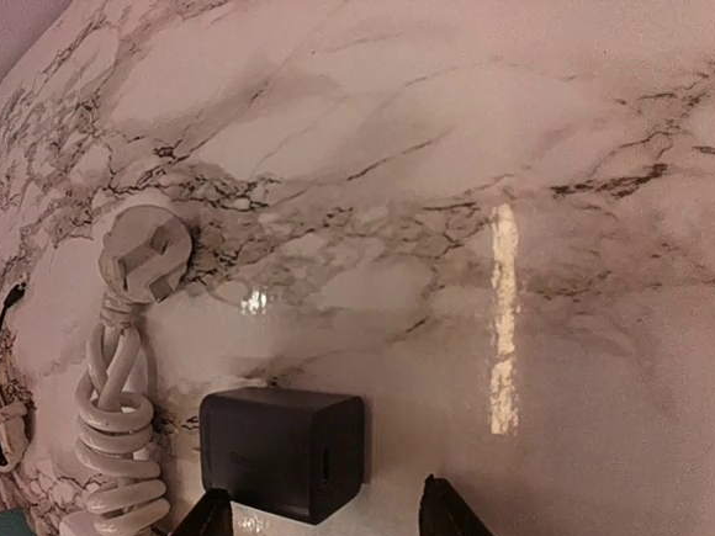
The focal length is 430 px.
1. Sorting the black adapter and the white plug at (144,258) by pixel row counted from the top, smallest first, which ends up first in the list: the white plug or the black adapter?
the white plug
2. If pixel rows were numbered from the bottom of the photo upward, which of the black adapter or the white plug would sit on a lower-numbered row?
the black adapter
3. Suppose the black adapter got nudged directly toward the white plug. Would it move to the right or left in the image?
left
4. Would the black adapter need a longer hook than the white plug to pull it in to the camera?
no
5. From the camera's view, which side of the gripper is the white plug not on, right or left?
right
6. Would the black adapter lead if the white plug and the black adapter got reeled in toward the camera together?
yes
